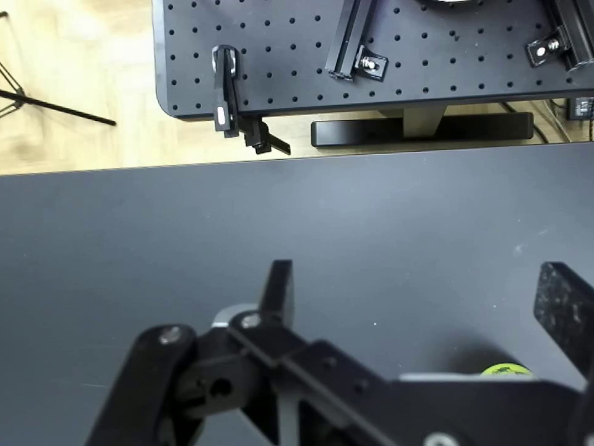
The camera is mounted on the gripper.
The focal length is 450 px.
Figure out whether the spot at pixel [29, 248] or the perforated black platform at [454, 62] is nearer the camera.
the perforated black platform at [454, 62]
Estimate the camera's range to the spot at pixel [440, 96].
50.1 cm
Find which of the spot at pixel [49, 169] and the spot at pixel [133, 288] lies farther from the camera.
the spot at pixel [49, 169]
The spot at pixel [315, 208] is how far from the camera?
57.1 cm
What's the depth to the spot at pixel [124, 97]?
148.9 cm
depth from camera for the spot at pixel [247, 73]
55.0 cm
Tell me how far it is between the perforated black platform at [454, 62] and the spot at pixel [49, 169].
145.4 cm
